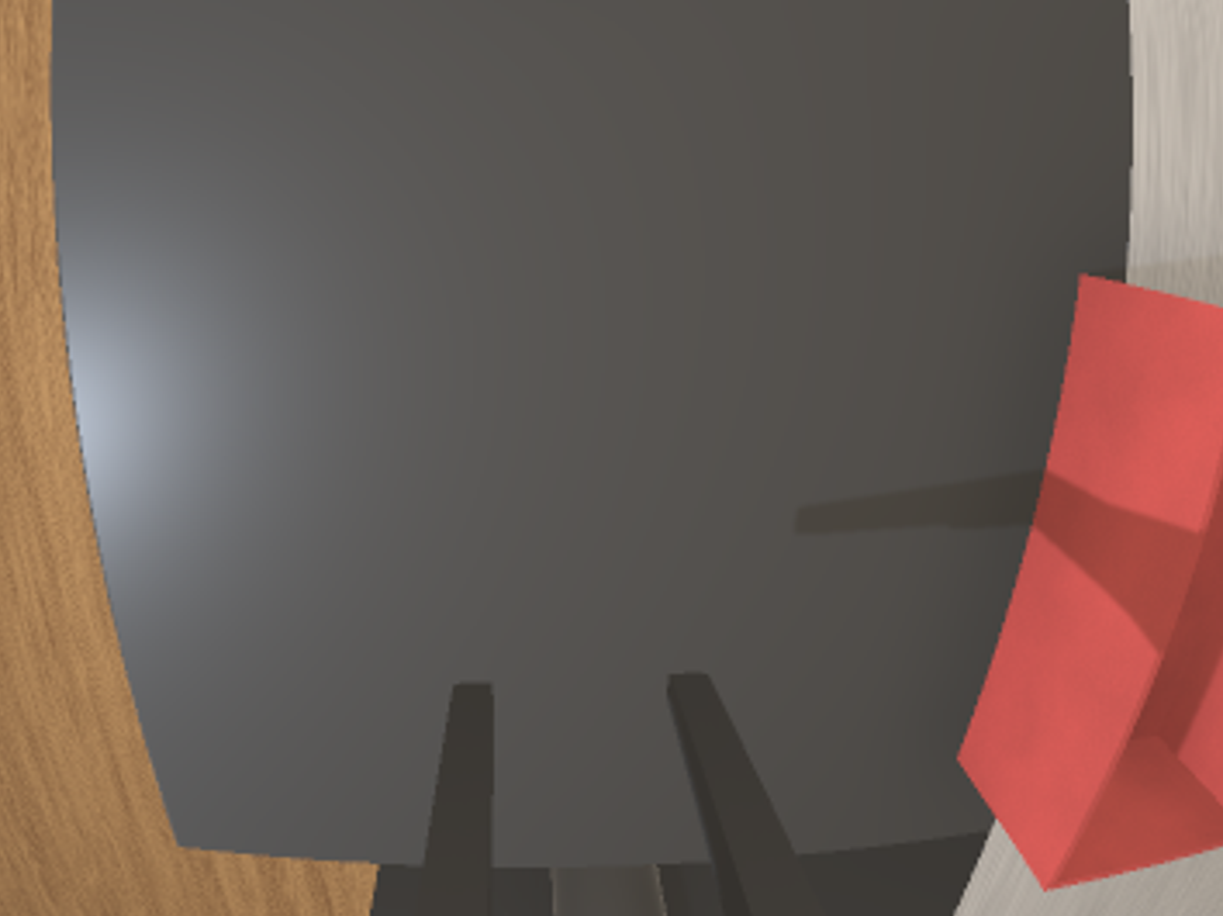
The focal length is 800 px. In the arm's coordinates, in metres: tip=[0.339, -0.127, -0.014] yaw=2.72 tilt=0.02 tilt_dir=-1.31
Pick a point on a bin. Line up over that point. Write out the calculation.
Bin: pixel (1138, 561)
Going straight down, the gripper lands at: (563, 556)
Error right in the picture ≈ 0.123 m
Error up in the picture ≈ 0.012 m
Picture right, in the arm's axes = (cos(yaw), sin(yaw)) = (cos(2.72), sin(2.72)) = (-0.912, 0.409)
Picture up, in the arm's axes = (-sin(yaw), cos(yaw)) = (-0.409, -0.912)
Move = error right × picture right + error up × picture up = 0.123 × (-0.912, 0.409) + 0.012 × (-0.409, -0.912) = (-0.117, 0.039) m
Goal = tip + move = (0.339, -0.127) + (-0.117, 0.039) = (0.222, -0.088) m
Distance to move = √((-0.117)² + 0.039²) = 0.123 m
Lined up to begin with (within 0.02 m)? 0.123 ≥ 0.02, so no
